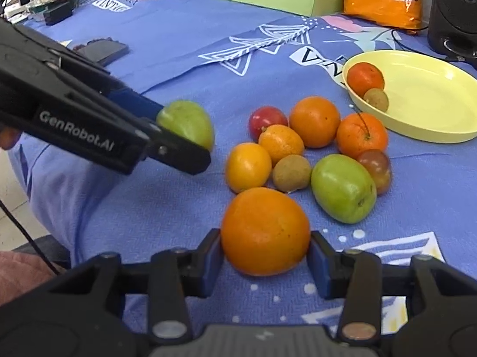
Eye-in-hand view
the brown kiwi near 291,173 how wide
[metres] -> 0.027 m
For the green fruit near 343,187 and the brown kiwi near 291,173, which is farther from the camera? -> the brown kiwi
